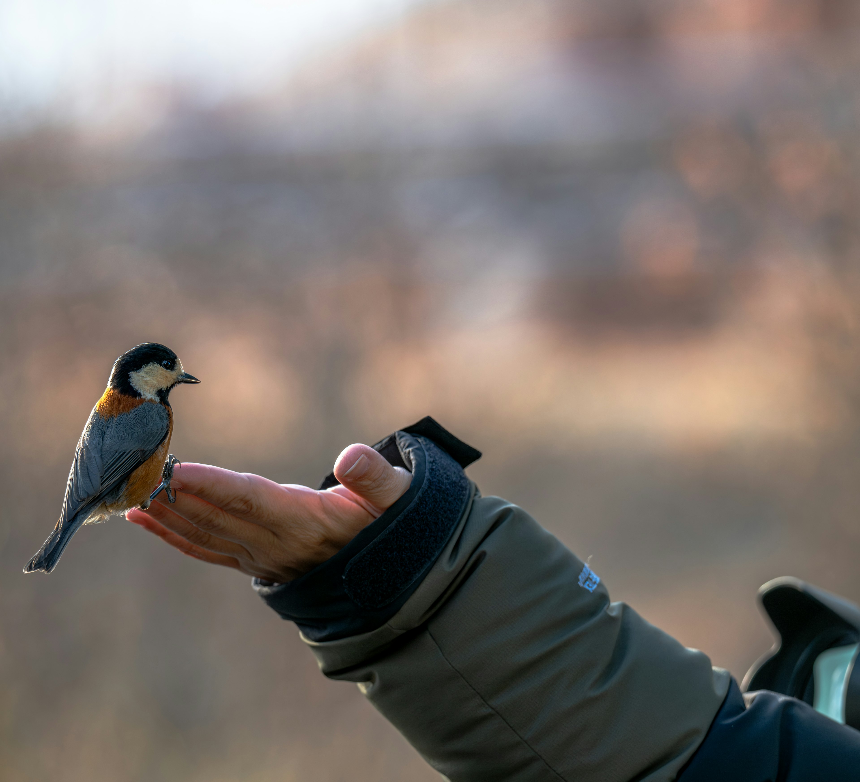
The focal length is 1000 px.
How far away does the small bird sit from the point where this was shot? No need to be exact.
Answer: Approx. 0.50 m
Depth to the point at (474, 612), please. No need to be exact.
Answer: Approx. 0.45 m
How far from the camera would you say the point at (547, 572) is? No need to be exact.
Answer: Approx. 0.46 m
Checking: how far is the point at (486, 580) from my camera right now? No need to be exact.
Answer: Approx. 0.45 m
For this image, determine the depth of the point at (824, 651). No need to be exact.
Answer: Approx. 0.55 m
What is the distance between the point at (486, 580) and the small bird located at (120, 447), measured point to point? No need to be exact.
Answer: Approx. 0.19 m
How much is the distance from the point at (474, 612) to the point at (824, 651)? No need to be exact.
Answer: Approx. 0.23 m
